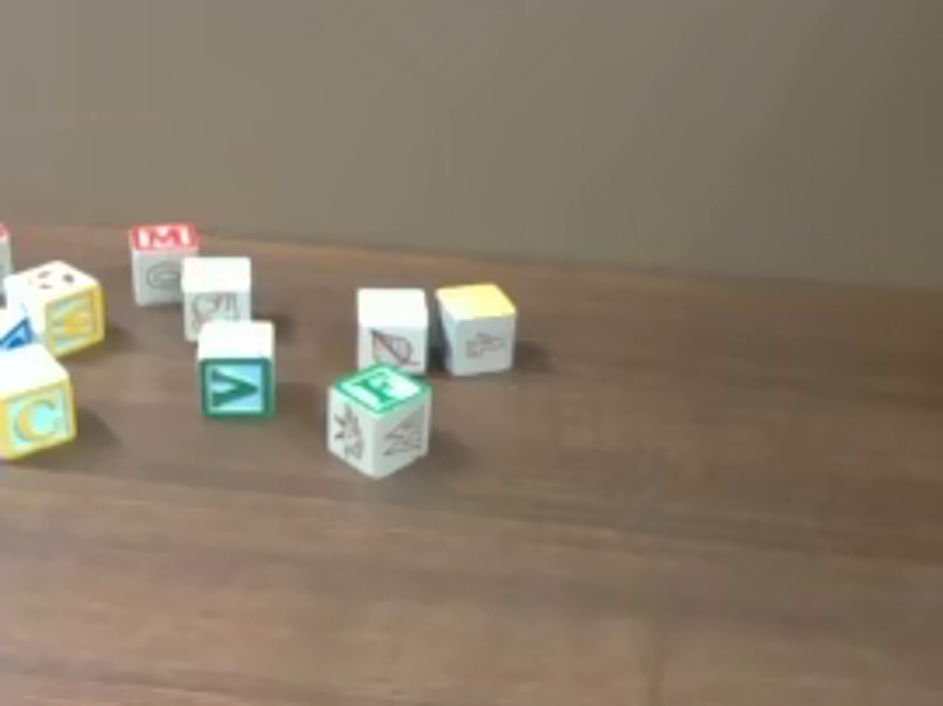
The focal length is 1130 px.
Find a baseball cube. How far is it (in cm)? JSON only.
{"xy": [234, 342], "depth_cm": 47.0}
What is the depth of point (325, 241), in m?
0.636
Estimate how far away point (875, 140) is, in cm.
61.1
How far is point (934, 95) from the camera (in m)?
0.600
